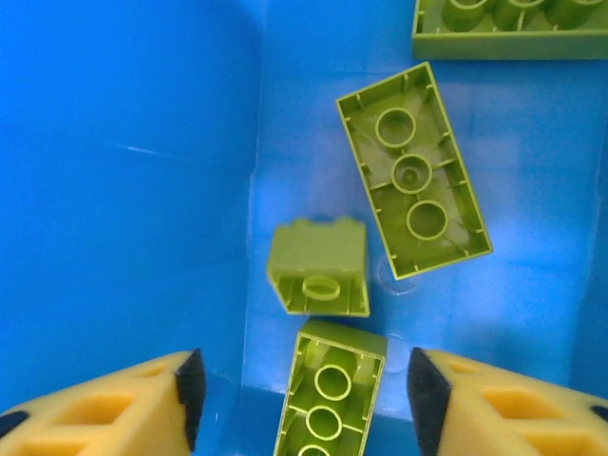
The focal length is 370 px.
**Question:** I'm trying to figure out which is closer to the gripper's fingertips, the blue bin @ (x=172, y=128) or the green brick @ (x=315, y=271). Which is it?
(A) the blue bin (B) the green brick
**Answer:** (B) the green brick

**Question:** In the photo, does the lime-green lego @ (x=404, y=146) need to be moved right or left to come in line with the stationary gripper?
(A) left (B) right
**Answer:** (A) left

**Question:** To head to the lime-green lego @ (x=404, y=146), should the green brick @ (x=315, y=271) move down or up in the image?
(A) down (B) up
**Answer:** (B) up

